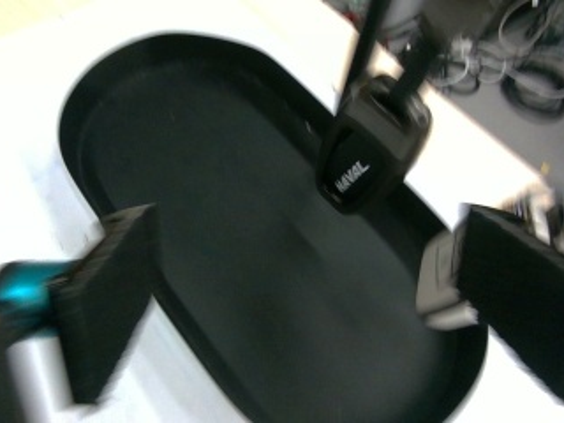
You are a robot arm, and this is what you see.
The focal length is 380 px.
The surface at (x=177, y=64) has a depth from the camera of 29.2 cm.
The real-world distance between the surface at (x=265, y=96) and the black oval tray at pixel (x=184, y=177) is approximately 8.9 cm.
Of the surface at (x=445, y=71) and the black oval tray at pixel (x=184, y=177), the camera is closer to the black oval tray at pixel (x=184, y=177).
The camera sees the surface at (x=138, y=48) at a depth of 27.0 cm.
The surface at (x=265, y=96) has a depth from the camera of 28.6 cm.
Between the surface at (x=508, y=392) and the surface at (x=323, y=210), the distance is 14.5 cm.
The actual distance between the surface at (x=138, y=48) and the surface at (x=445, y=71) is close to 116.2 cm.
